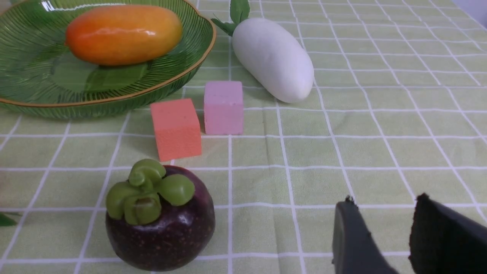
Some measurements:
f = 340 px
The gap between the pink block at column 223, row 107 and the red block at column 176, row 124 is 10 mm.
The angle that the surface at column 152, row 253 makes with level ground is 74 degrees.
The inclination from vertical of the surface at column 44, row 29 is 49 degrees.
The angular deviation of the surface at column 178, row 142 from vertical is 1 degree.
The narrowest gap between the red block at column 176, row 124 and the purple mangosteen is 54 mm.
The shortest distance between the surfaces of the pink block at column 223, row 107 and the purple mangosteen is 84 mm.
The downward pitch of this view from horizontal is 43 degrees.
